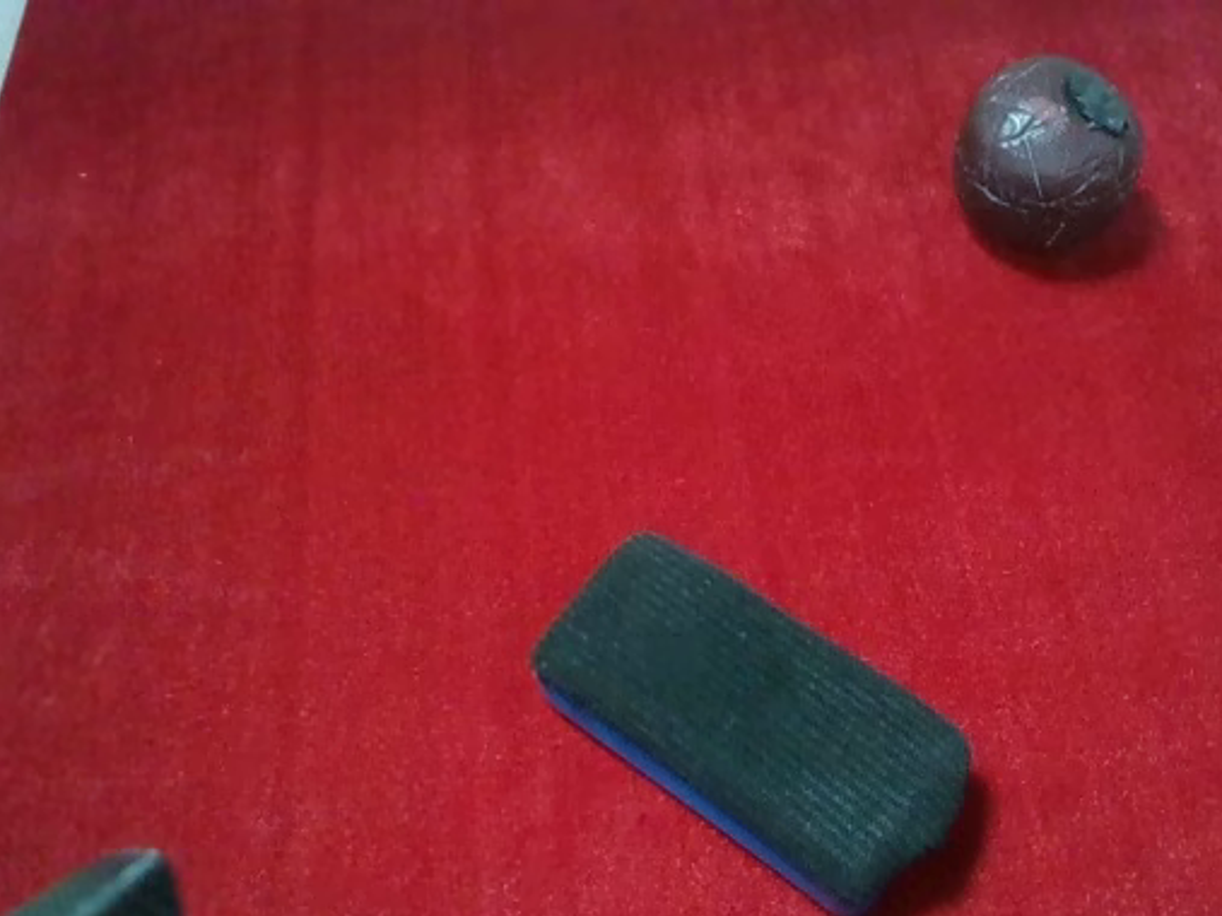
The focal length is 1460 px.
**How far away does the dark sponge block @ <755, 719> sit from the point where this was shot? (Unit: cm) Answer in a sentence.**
From the viewpoint of this photo, the dark sponge block @ <755, 719> is 37.2 centimetres away.

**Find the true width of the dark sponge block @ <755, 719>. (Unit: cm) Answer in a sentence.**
The real width of the dark sponge block @ <755, 719> is roughly 5.5 centimetres.

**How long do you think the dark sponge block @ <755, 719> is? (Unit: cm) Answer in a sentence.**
In real life, the dark sponge block @ <755, 719> is about 11.6 centimetres long.

